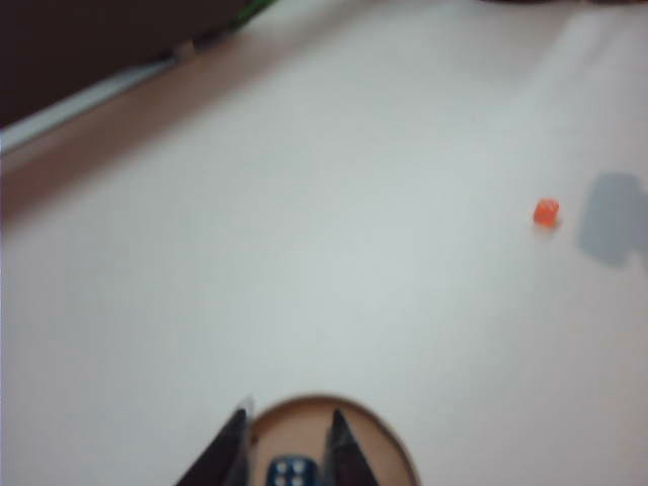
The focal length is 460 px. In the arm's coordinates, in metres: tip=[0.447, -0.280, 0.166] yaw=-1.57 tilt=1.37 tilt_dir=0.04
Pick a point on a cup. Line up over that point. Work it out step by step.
Cup: at (380, 433)
Where the gripper would land: (307, 469)
Gap right in the picture: about 0.017 m
Gap up in the picture: about 0.011 m
Picture right, in the arm's axes = (cos(yaw), sin(yaw)) = (cos(-1.57), sin(-1.57)) = (0.001, -1.000)
Picture up, in the arm's axes = (-sin(yaw), cos(yaw)) = (1.000, 0.001)
Move = gap right * picture right + gap up * picture up = 0.017 * (0.001, -1.000) + 0.011 * (1.000, 0.001) = (0.011, -0.017) m
Goal = tip + move = (0.447, -0.280) + (0.011, -0.017) = (0.458, -0.297) m
Length of the move = sqrt(0.011^2 + (-0.017)^2) = 0.02025 m
Lined up before moving (within 0.02 m)? 0.02025 >= 0.02, so no
